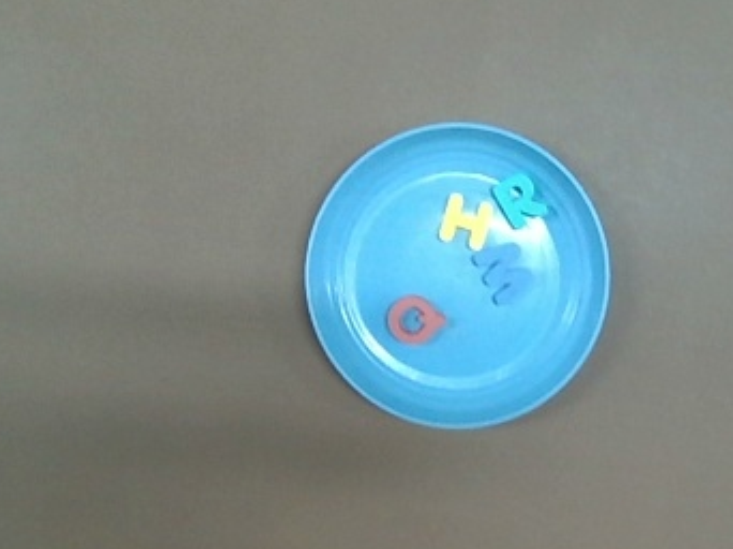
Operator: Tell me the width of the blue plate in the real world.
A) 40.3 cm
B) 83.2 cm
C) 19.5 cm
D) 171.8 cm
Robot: C) 19.5 cm
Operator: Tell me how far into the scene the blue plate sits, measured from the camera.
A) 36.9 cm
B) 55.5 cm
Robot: B) 55.5 cm
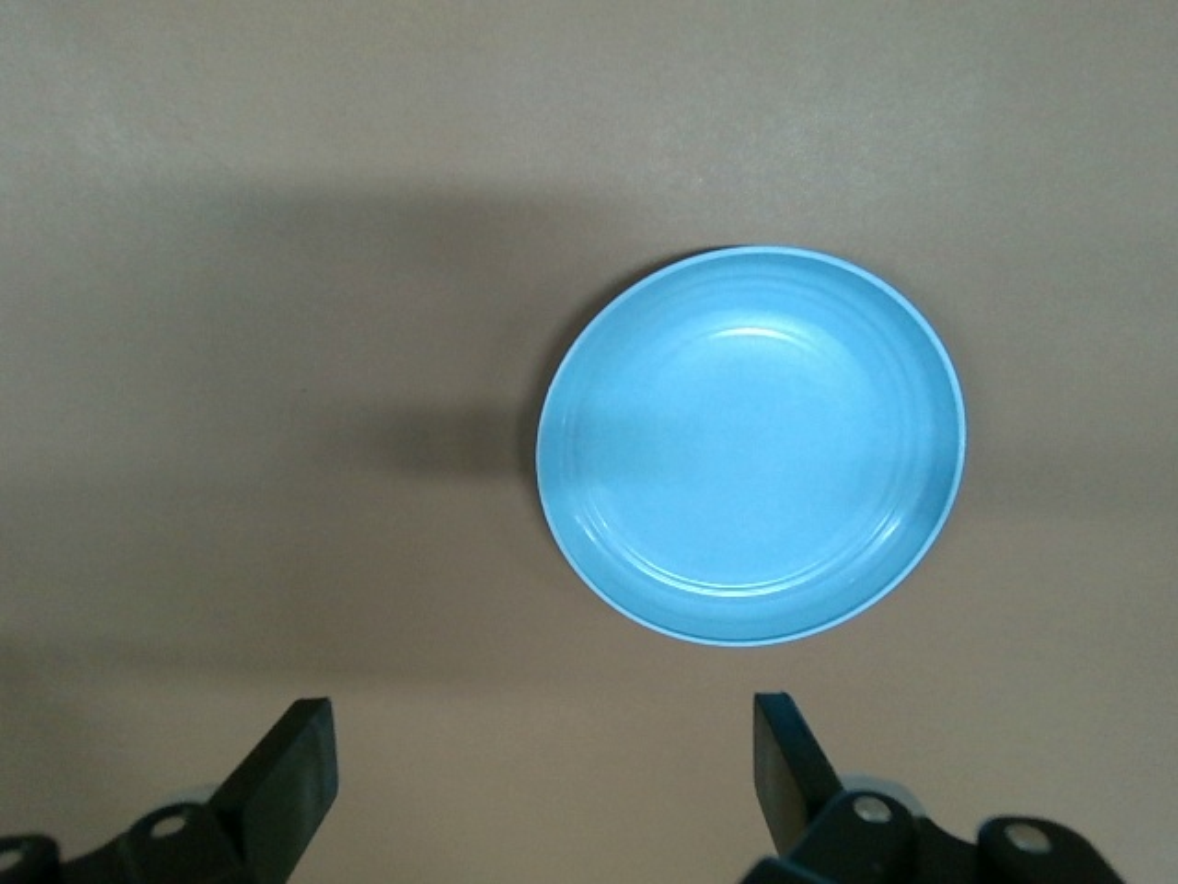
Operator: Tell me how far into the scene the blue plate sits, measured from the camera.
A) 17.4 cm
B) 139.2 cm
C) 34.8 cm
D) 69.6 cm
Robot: C) 34.8 cm
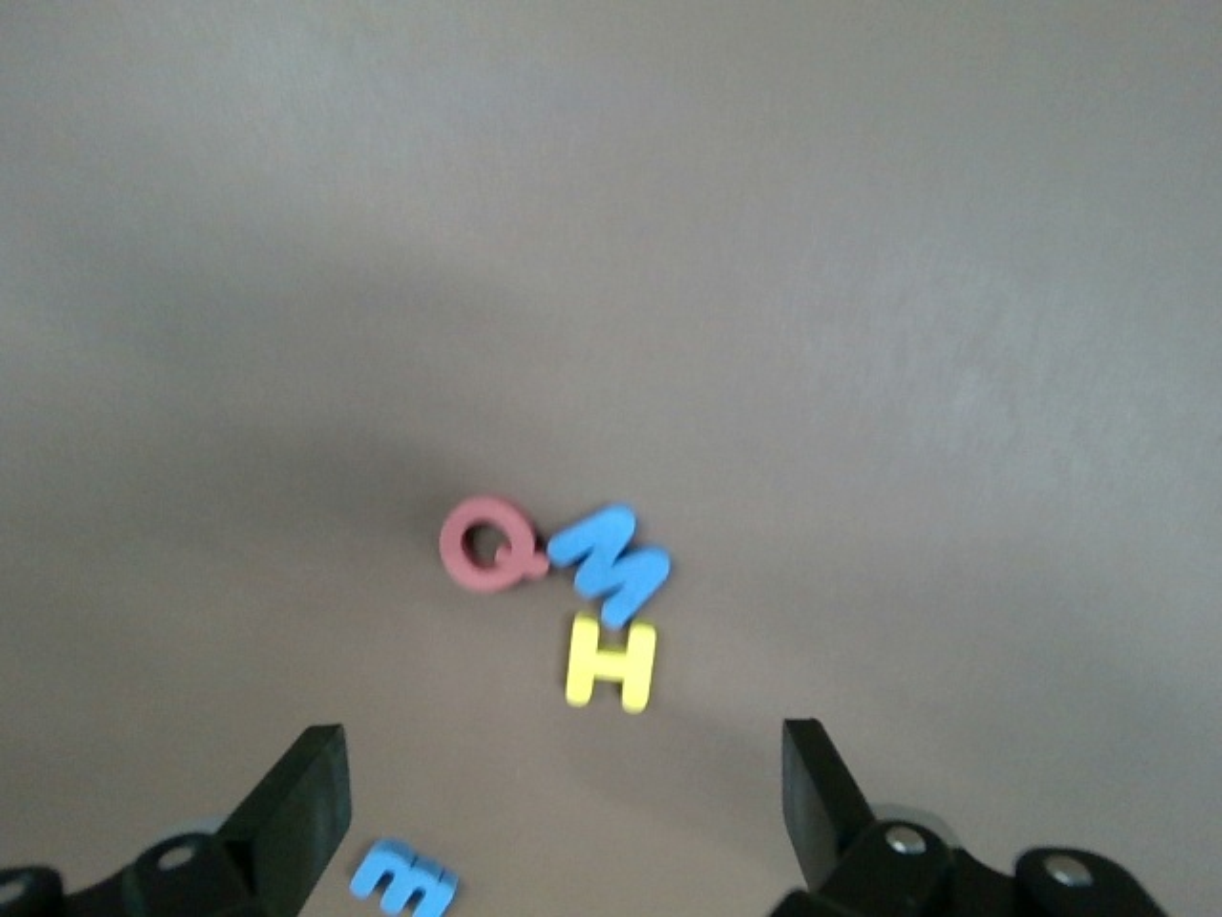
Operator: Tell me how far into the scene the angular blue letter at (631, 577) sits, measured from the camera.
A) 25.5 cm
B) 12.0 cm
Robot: A) 25.5 cm
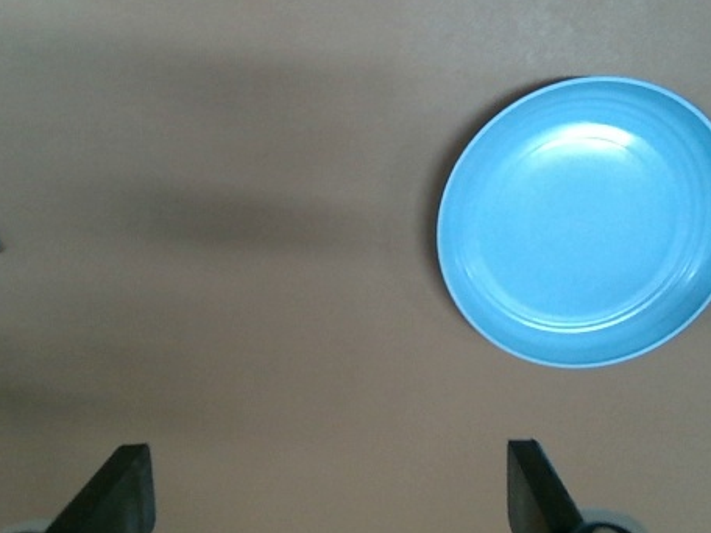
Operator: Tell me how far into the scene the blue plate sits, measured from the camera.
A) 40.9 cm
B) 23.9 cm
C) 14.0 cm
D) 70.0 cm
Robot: A) 40.9 cm
